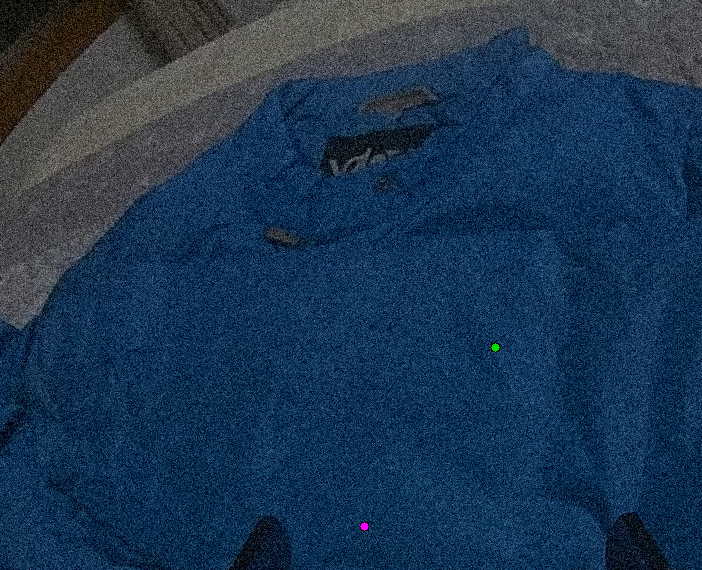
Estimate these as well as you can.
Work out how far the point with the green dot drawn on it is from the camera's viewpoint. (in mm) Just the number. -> 169
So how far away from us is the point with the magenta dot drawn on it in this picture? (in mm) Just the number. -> 153
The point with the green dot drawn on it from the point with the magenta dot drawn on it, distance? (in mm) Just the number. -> 67
